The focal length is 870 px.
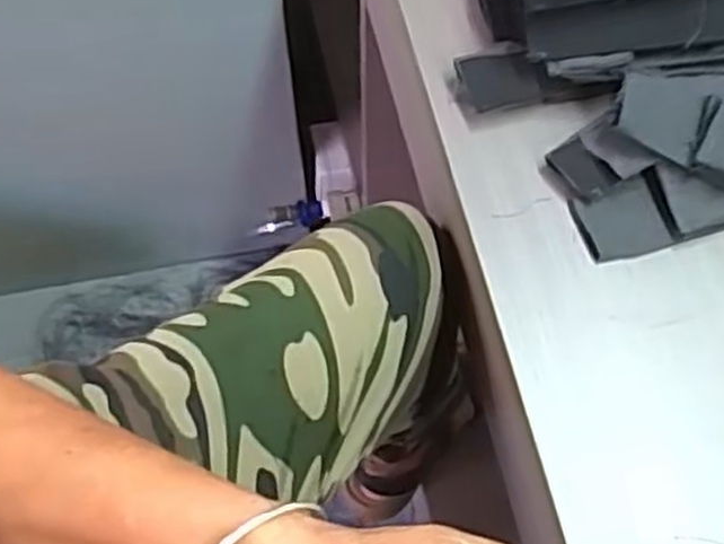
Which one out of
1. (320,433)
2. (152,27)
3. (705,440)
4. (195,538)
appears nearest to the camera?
(195,538)

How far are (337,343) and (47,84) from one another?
665 mm

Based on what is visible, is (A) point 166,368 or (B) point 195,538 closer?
(B) point 195,538

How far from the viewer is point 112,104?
1063mm

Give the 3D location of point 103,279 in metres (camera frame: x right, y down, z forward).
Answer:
(-0.379, 0.012, 1.306)

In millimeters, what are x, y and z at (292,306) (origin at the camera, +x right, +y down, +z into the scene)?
(-40, 20, 512)

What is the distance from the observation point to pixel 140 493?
1.023ft

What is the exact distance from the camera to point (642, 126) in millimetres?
484

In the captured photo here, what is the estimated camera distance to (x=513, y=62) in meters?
0.53

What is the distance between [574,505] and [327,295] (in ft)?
0.61

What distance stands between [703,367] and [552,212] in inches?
4.86

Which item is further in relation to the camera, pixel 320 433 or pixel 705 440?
pixel 320 433

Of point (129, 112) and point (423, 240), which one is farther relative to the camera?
point (129, 112)

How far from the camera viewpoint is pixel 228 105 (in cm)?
109.2

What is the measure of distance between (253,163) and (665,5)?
76.4 centimetres

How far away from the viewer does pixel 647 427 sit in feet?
1.51

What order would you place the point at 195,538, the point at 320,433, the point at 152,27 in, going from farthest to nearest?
the point at 152,27 → the point at 320,433 → the point at 195,538

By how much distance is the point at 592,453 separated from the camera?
1.499 feet

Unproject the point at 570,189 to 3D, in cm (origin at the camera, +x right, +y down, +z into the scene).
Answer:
(12.2, -4.8, 50.2)

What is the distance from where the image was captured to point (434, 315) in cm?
54.1

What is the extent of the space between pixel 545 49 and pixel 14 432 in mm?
357

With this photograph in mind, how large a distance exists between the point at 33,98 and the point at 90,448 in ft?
2.67

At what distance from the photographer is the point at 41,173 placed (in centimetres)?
114.0
